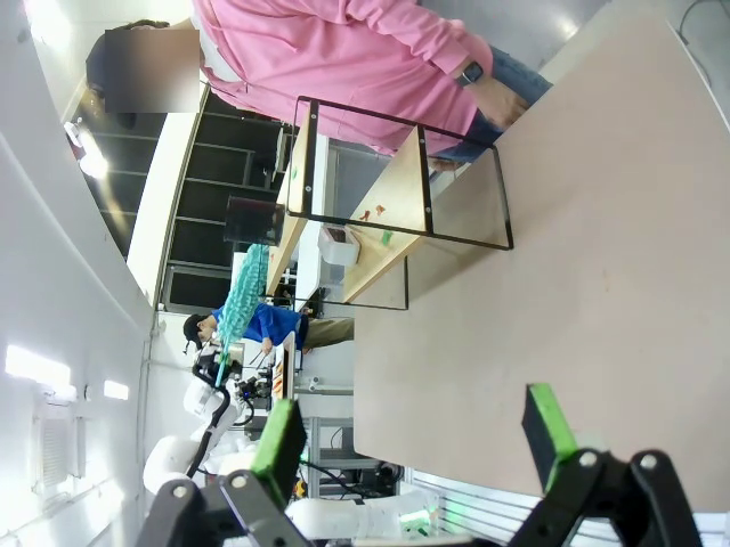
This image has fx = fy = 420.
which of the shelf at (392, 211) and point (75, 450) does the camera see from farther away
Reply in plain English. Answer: That's point (75, 450).
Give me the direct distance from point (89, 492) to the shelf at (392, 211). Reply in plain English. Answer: Around 366 centimeters, point to point.
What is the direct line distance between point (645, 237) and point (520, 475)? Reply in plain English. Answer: The distance is about 37 centimeters.
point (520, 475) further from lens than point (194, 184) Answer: No
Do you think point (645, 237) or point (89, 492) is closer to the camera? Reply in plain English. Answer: Point (645, 237) is in front.
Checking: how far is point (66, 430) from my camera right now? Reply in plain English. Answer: About 243 centimeters from the camera.
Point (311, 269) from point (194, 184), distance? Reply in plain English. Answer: 423 centimeters or so.
